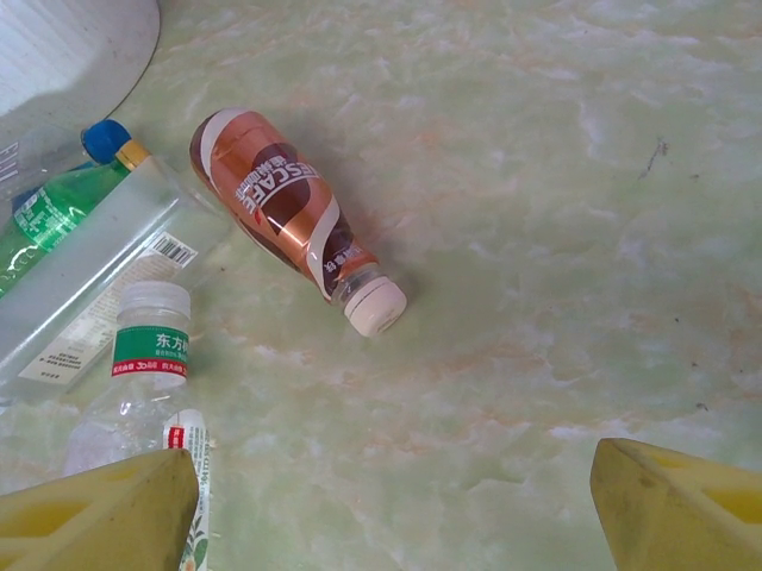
If the green bottle at column 54, row 211 were pushed sideways toward the image's nearest edge, would it go right or left?
Left.
If the wrist camera rolled 180 degrees about its lens axis, on which side of the orange-brown labelled bottle at column 274, row 193 would the green bottle at column 54, row 211 appear, right or left?
Right.
